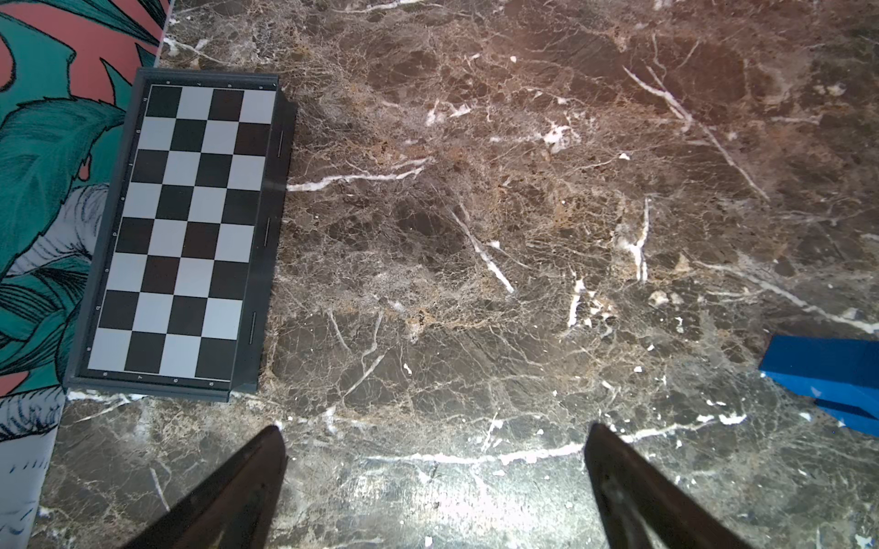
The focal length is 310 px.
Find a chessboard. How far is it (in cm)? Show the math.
Position in the image: (175, 302)
Endpoints: (159, 394), (207, 73)
Size in pixels = √((207 − 159)² + (394 − 73)²) = 325 px
Real size ≈ 24.5 cm
Distance = focal length × real size ÷ size in pixels = 310 × 24.5 ÷ 325 = 23.4 cm
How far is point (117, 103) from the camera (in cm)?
32.8
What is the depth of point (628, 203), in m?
0.275
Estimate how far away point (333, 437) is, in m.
0.252
